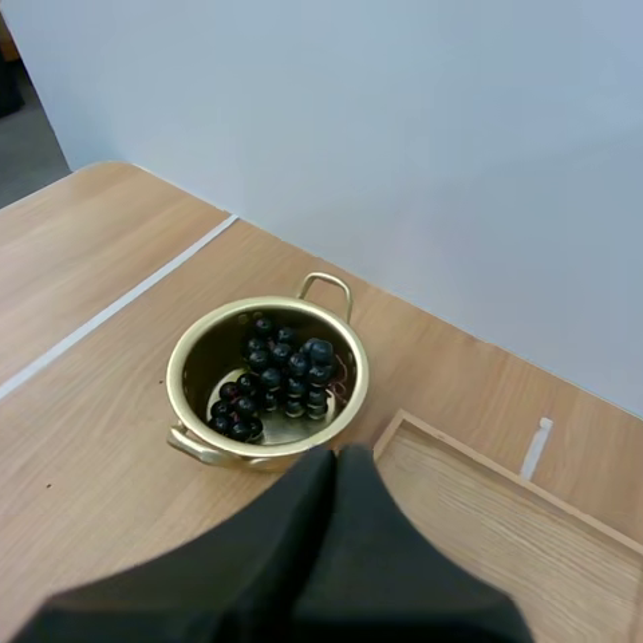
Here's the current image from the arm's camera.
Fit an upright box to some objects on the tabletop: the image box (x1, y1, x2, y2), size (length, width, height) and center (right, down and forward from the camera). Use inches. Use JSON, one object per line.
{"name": "gold metal pot", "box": [166, 272, 368, 470], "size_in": [6.2, 6.2, 3.3], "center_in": [-1.7, 2.4, 18.3]}

